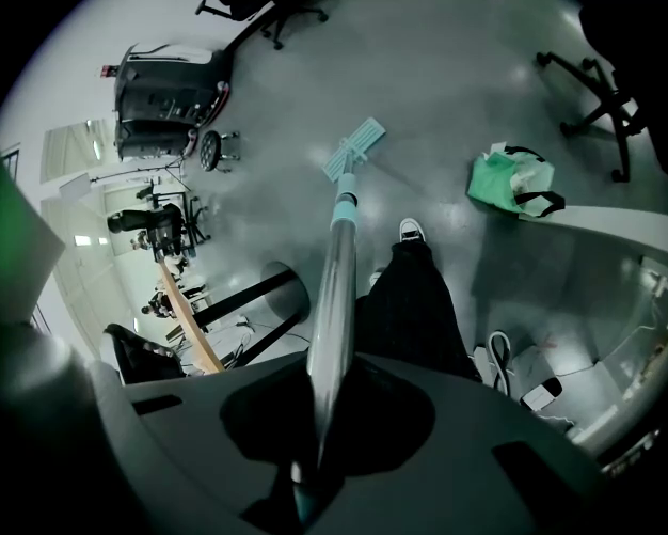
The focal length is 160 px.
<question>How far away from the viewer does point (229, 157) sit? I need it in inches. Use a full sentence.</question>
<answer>Measured from the camera, point (229, 157) is 40.5 inches away.</answer>
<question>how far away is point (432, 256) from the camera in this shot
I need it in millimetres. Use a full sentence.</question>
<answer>Looking through the camera, point (432, 256) is about 660 millimetres away.</answer>
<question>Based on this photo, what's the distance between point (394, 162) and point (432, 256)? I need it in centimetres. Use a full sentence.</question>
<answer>The estimated distance from point (432, 256) to point (394, 162) is 45.4 centimetres.</answer>
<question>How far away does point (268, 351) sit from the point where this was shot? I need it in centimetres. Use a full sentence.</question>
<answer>Along the camera's viewing axis, point (268, 351) is 185.2 centimetres out.</answer>
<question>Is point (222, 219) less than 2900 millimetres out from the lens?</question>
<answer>Yes</answer>
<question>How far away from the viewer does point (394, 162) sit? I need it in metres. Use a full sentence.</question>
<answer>Point (394, 162) has a depth from the camera of 0.623 metres.</answer>
